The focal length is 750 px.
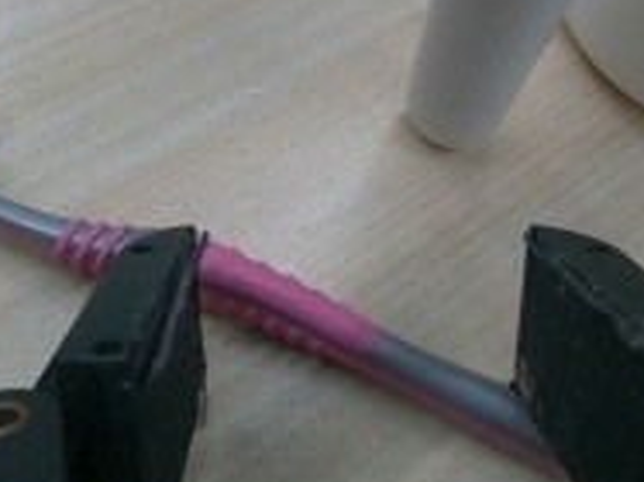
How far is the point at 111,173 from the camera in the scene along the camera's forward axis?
13.0 cm

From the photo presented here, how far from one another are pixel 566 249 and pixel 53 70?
0.318ft

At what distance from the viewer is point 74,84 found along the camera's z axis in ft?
0.447

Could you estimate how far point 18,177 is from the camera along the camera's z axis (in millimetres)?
128

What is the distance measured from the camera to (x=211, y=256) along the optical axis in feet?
0.331

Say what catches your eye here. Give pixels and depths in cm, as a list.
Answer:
- toothbrush [263,311]: 11.5 cm

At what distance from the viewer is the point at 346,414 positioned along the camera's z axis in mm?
117

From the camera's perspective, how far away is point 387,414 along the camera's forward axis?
118 millimetres

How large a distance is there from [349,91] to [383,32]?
0.016 m

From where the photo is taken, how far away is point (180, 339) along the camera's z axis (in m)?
0.085

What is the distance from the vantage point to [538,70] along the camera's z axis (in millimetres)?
146

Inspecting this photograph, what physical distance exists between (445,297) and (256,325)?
3.2 centimetres

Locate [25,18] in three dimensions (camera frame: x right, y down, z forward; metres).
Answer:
(-0.057, -0.043, 0.141)

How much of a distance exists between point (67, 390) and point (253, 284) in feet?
0.141

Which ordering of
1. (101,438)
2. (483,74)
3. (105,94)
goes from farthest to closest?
(105,94), (483,74), (101,438)

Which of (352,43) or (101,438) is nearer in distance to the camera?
(101,438)

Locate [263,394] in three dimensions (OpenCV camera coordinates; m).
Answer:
(-0.009, 0.024, 0.117)

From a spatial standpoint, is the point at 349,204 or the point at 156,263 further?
the point at 349,204
